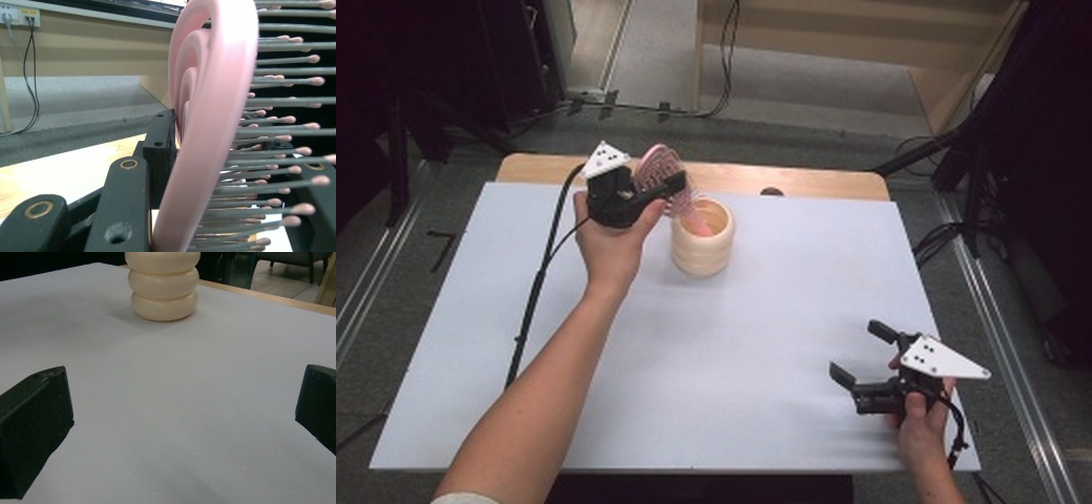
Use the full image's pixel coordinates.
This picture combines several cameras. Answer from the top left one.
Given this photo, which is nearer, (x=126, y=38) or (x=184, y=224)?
(x=184, y=224)

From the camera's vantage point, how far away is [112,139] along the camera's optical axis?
4.883ft

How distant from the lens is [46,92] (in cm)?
181.1

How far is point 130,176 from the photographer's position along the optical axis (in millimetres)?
70

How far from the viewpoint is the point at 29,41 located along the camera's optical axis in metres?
1.178

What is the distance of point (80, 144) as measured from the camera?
4.576 feet

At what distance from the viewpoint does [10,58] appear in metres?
1.183

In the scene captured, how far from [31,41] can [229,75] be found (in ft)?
4.550

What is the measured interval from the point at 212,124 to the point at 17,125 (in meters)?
1.636

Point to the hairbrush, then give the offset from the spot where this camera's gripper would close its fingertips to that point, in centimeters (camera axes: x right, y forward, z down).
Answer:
(208, 130), offset (-0.9, -6.5, -0.1)

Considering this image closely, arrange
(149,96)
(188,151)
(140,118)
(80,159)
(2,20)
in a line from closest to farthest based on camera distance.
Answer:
(188,151) → (80,159) → (2,20) → (140,118) → (149,96)

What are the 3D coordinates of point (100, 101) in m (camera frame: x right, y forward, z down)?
(-0.532, 1.849, -0.196)

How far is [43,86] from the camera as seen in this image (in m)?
1.861

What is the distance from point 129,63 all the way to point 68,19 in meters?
0.442

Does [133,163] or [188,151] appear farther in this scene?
[133,163]

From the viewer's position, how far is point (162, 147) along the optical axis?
8.2cm

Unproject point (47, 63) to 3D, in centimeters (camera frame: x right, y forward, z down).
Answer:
(-64.9, 127.8, -33.9)

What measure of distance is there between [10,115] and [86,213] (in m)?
1.707
